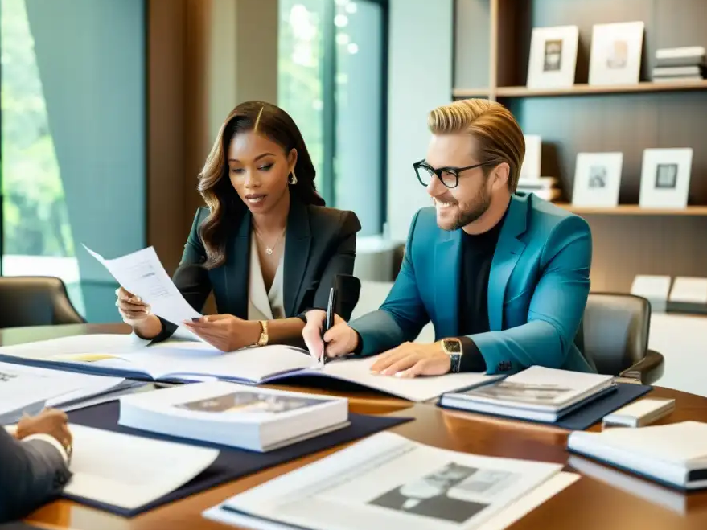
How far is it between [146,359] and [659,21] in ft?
10.8

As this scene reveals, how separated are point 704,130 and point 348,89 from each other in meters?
2.71

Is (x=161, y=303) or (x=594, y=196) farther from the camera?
(x=594, y=196)

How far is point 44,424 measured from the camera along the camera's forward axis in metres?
1.16

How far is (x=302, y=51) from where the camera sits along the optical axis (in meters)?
5.88

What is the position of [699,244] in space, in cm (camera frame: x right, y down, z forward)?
(162, -9, 424)

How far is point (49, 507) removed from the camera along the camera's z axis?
1049mm

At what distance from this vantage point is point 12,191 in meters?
4.12

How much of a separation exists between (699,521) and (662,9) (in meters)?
3.68

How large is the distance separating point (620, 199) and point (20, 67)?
2922 mm

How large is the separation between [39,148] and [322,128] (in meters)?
2.23

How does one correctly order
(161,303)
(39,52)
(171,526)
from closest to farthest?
(171,526) < (161,303) < (39,52)

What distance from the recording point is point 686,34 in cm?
420

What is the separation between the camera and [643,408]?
4.96 ft

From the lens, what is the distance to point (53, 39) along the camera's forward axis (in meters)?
4.30

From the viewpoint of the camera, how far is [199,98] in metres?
4.97

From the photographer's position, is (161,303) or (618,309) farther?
(618,309)

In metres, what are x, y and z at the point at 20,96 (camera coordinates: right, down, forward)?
(-1.55, -0.79, 4.14)

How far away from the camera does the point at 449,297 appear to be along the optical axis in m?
2.30

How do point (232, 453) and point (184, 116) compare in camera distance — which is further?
point (184, 116)

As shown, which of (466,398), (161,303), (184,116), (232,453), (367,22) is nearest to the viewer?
(232,453)

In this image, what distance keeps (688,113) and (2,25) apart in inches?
125

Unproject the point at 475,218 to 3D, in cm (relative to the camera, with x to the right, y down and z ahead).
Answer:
(30, -12, 224)
